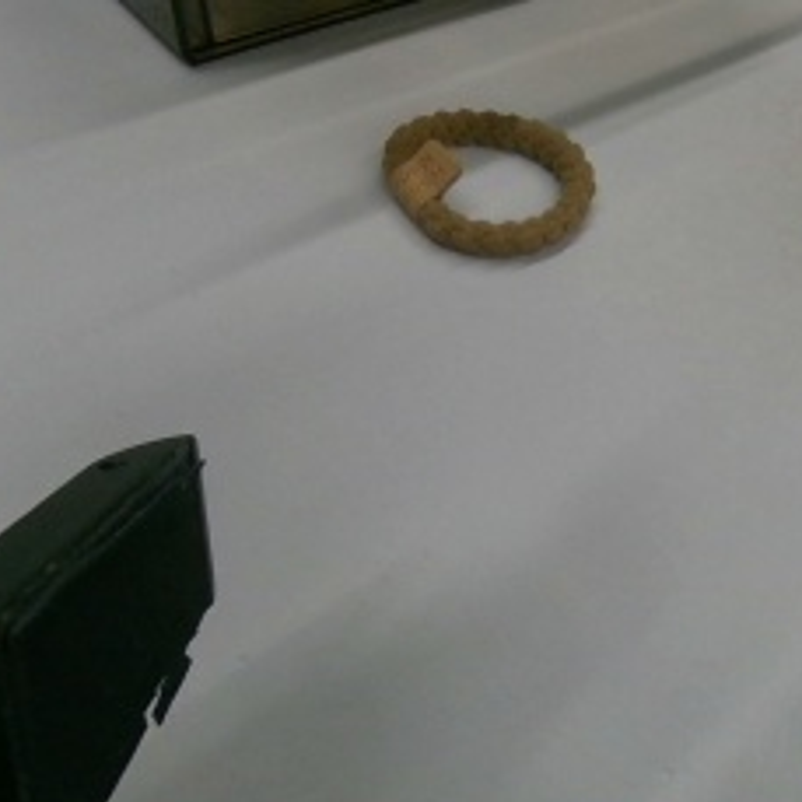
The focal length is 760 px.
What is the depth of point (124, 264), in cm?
17.7
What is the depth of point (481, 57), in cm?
24.9
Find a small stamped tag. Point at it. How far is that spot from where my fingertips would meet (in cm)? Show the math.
Where the fingertips would meet: at (534, 471), depth: about 11.4 cm
Small stamped tag: at (429, 169), depth: about 19.2 cm
Ahead = object depth - fingertip depth = 19.2 - 11.4 = 7.8 cm
Right of the fingertips: about -2.0 cm
Down from the fingertips: about -7.1 cm
Straight-line distance = sqrt(ahead^2 + right^2 + down^2) = sqrt(7.8^2 + (-2.0)^2 + (-7.1)^2) = 10.7 cm
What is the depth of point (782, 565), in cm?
14.9
